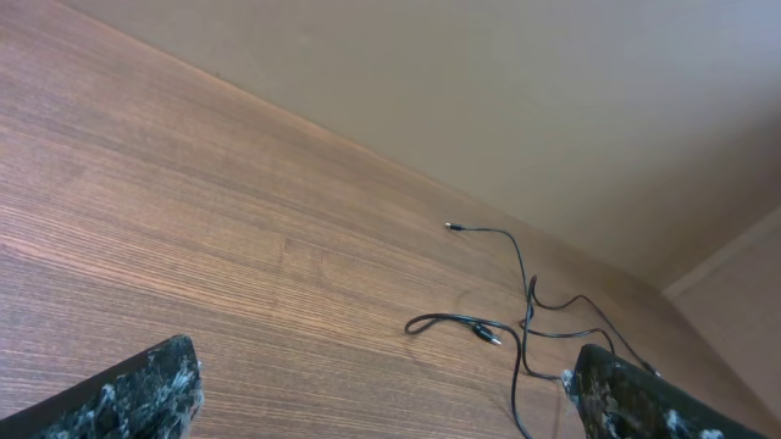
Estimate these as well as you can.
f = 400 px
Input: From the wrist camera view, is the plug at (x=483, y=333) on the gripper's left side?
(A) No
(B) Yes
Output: A
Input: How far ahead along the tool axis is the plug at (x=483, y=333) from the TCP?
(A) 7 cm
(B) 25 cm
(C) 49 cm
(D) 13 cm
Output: B
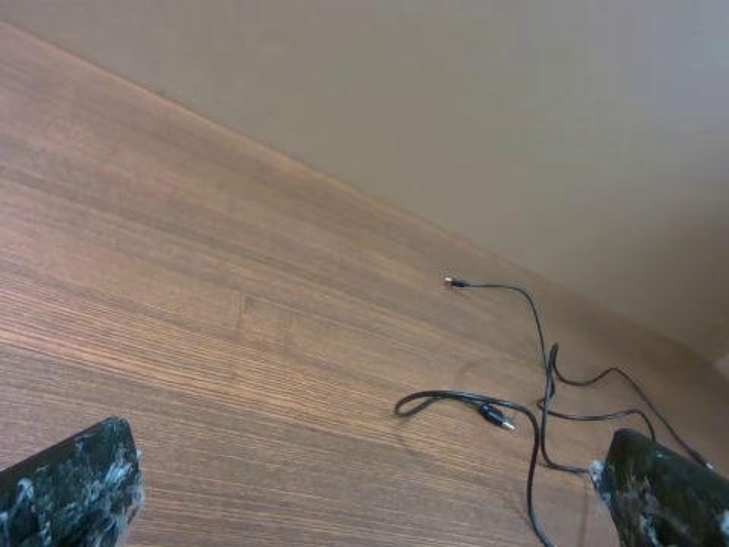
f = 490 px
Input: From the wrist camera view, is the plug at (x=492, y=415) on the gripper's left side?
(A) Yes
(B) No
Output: B
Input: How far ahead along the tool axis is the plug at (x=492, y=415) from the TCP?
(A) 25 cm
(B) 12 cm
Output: A
